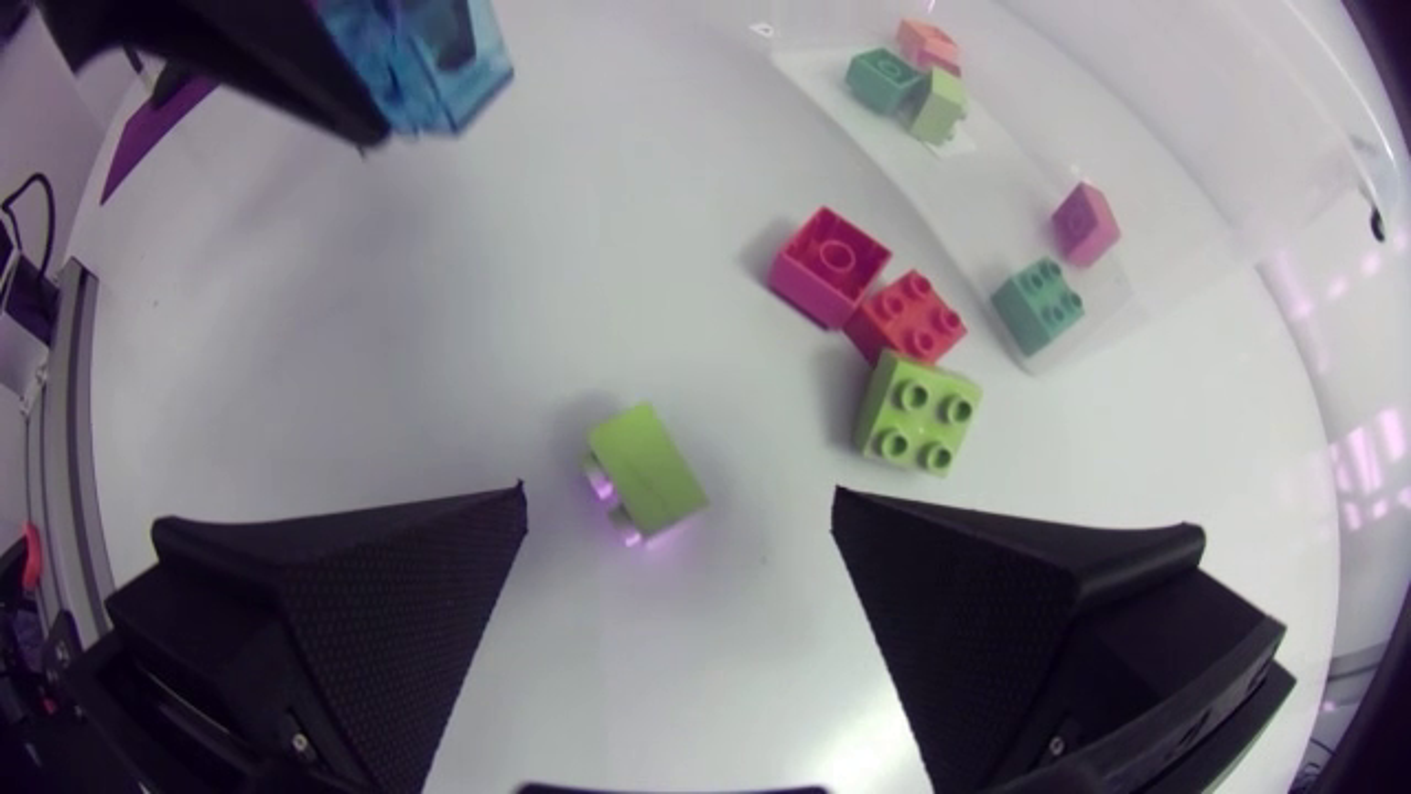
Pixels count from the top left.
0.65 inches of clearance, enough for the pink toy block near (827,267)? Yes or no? no
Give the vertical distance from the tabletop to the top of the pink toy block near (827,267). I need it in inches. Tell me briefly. It reaches 0.9 inches.
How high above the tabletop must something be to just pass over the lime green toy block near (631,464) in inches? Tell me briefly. It reaches 1.2 inches.
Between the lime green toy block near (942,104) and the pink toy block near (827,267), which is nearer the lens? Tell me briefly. The pink toy block is closest.
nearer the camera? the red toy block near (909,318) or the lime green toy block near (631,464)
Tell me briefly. Should be the lime green toy block.
